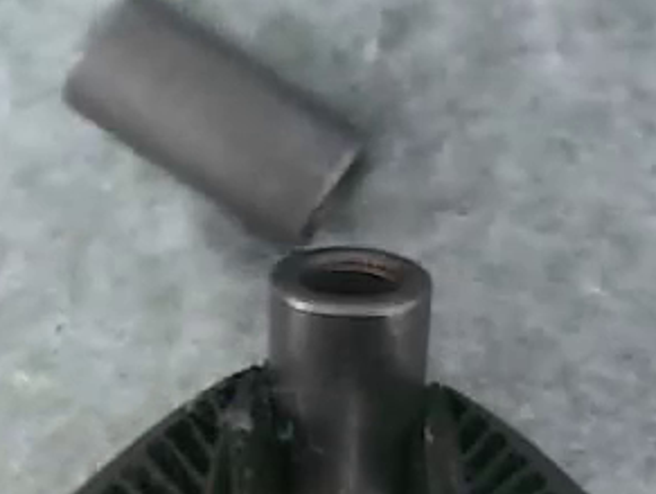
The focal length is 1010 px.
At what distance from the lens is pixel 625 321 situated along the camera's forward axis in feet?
0.437

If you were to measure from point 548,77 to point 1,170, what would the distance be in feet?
0.249

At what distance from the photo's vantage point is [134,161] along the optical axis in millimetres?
142

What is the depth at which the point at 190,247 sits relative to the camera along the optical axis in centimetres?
14.1

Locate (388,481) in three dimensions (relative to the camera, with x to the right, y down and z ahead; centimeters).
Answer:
(0.7, 2.7, 11.8)

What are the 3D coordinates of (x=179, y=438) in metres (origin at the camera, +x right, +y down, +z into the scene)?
(-0.016, 0.021, 0.115)

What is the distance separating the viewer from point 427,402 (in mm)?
121

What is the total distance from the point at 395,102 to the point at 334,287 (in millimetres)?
29

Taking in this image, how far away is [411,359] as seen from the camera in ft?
0.379

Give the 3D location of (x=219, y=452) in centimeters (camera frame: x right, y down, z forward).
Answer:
(-1.2, 2.2, 11.1)

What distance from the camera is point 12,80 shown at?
0.470 ft

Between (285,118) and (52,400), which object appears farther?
(52,400)

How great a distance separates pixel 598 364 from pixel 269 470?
0.047 m

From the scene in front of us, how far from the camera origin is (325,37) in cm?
13.6

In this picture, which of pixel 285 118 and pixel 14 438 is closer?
pixel 285 118

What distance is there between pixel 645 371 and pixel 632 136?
31mm

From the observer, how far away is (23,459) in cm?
14.7

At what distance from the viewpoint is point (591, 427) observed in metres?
0.135

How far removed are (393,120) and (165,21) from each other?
3.2cm

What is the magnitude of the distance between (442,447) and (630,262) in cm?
3.9
